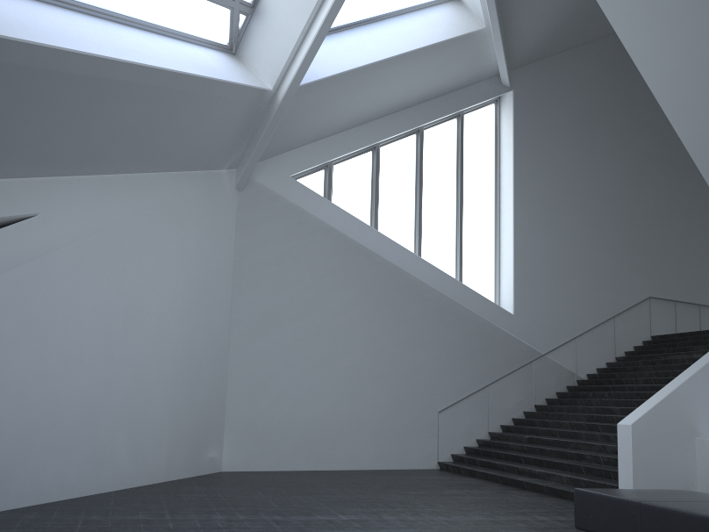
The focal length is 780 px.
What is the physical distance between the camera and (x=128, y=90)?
10248 millimetres

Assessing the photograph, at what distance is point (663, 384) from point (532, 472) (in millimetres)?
4629

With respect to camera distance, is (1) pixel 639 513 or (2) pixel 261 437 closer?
(1) pixel 639 513

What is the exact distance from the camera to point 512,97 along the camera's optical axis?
20.5m

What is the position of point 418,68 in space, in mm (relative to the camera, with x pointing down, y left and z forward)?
(-4328, -1411, 17220)

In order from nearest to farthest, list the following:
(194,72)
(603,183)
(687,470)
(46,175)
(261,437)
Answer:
1. (46,175)
2. (194,72)
3. (687,470)
4. (261,437)
5. (603,183)

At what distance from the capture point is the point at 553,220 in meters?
20.7

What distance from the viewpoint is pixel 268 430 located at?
15.5m

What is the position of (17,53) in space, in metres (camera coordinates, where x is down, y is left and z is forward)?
(-2.21, 3.51, 7.99)

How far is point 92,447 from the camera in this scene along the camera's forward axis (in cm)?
1074

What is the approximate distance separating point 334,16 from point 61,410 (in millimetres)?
7573

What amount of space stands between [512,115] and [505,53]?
2.01 m

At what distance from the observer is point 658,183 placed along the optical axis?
23253mm

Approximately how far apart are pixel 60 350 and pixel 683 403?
9.34 meters

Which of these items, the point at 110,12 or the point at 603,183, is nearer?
the point at 110,12

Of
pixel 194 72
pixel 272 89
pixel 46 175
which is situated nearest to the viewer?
pixel 46 175

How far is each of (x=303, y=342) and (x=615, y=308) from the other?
9808mm

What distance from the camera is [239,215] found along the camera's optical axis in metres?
15.7

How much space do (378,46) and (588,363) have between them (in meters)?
10.1

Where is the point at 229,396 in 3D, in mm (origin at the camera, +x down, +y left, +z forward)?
(2550, 2449, 15115)

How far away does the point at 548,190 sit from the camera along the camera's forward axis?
816 inches

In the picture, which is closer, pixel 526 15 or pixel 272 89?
pixel 272 89

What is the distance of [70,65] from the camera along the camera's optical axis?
29.0 ft
